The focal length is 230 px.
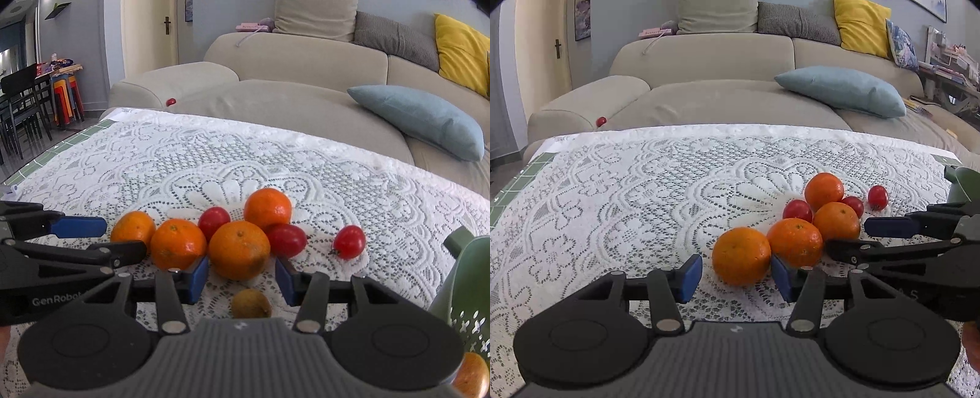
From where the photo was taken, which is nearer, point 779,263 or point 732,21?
point 779,263

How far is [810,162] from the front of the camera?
13.19 inches

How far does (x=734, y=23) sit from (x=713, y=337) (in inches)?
52.47

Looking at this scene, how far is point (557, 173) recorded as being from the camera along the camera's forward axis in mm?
311

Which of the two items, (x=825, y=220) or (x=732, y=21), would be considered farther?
(x=732, y=21)

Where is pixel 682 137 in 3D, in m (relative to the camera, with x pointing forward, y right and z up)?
(0.406, -0.100, 0.125)

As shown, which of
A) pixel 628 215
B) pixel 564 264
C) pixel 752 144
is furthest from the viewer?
pixel 752 144

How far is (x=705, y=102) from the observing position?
0.588m

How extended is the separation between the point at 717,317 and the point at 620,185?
0.221 m

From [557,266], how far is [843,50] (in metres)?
1.449

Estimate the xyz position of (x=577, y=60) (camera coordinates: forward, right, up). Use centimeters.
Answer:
(172.5, -180.6, 163.4)

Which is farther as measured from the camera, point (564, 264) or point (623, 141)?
point (623, 141)

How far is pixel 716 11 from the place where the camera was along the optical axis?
0.888m

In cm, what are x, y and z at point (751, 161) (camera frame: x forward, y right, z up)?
(33.0, 2.2, 6.2)

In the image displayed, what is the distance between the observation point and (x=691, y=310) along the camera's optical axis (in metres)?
0.156

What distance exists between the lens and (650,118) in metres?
0.527

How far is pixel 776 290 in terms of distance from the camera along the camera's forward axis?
17.0 cm

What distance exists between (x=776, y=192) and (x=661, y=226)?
0.137 meters

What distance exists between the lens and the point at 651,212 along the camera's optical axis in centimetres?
24.0

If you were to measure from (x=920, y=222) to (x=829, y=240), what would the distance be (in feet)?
0.269

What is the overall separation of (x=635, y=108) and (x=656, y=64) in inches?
22.46

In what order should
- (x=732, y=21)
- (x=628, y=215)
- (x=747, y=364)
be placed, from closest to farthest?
(x=747, y=364) < (x=628, y=215) < (x=732, y=21)

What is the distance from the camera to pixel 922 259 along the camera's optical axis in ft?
0.275
